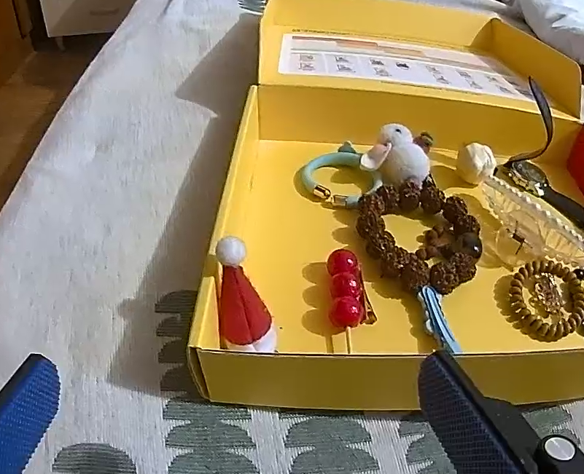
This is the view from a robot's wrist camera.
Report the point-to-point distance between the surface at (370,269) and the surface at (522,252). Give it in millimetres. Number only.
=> 110
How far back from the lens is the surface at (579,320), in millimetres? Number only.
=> 245
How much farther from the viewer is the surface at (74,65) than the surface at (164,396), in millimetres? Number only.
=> 1115
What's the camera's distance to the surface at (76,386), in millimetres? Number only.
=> 219
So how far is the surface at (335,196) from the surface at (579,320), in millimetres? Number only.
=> 194
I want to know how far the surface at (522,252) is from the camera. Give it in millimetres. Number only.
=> 284
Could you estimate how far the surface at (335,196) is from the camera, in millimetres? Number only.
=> 327
